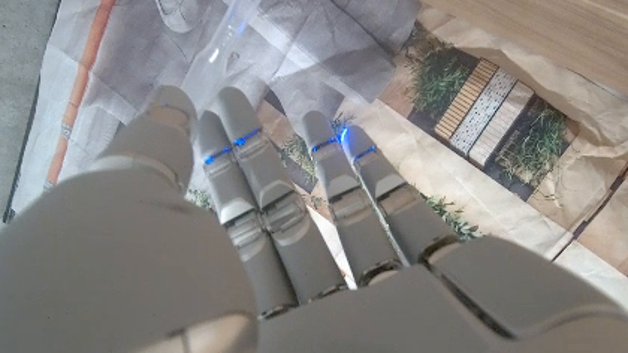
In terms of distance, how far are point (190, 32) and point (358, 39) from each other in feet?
1.105

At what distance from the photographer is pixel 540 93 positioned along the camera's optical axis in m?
0.478

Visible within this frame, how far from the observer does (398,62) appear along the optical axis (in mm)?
535

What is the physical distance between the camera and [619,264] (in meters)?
0.426

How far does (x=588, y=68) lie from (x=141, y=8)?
796mm

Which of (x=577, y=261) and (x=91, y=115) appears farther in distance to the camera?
(x=91, y=115)

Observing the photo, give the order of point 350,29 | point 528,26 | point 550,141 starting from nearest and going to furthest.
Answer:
point 528,26 < point 550,141 < point 350,29

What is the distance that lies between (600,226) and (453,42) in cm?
31.0

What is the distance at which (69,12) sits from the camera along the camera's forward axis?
0.813 metres

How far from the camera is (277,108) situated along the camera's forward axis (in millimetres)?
644

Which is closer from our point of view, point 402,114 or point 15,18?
point 402,114

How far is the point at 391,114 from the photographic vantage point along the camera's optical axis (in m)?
0.533

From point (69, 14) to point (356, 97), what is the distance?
0.714 meters

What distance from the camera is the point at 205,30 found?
677 mm

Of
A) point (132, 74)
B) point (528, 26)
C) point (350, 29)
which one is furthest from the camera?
point (132, 74)

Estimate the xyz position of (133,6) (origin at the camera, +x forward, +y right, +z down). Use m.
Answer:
(0.746, -0.378, -0.324)

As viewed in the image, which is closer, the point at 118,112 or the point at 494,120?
the point at 494,120

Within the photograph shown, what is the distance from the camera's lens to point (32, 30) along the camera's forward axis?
2.717 ft

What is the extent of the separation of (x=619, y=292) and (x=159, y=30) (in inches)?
34.72

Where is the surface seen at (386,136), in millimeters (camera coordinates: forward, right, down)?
(535, 115, -55)

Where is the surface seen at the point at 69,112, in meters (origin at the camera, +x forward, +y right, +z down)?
(0.826, -0.581, -0.135)

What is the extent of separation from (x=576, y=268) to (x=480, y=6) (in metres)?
0.349

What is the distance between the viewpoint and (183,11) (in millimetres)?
697
